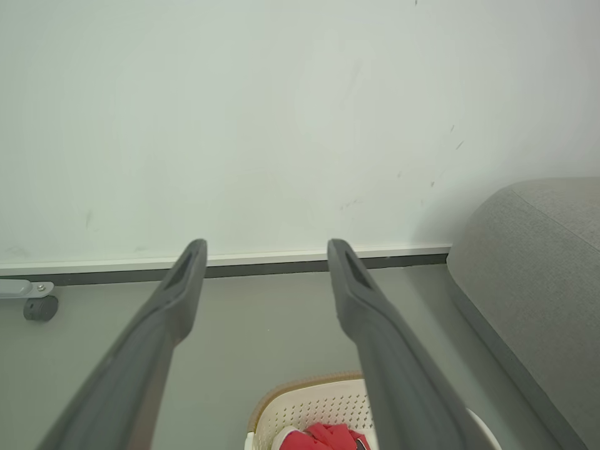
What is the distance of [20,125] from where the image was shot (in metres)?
0.46

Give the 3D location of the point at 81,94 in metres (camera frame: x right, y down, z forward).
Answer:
(-0.361, -0.218, 0.464)

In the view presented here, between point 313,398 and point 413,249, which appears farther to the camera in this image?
point 413,249

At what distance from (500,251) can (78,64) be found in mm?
776

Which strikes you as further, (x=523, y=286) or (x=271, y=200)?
(x=271, y=200)

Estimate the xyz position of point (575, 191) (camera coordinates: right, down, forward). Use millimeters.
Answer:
(470, -57, 548)

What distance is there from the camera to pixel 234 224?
66.2 cm

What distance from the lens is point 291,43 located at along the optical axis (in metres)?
0.50

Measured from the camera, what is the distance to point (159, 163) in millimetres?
554

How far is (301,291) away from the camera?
0.73 metres

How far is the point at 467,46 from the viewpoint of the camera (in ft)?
1.85

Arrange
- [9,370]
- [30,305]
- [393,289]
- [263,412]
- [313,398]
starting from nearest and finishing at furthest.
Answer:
[263,412] < [313,398] < [9,370] < [30,305] < [393,289]

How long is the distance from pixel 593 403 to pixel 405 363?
0.54 m

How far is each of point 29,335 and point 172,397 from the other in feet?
1.11

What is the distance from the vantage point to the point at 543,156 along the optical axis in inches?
28.98

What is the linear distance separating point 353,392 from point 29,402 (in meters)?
0.55

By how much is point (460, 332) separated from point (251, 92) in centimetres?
65.4

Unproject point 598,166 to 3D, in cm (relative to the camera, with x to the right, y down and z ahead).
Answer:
(73.1, -14.3, 78.4)

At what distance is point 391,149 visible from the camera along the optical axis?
0.65 meters

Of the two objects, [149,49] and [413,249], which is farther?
[413,249]

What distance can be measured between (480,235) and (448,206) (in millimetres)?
164

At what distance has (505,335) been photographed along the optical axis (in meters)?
0.55

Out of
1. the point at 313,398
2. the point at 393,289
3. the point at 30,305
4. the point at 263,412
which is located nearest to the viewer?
the point at 263,412
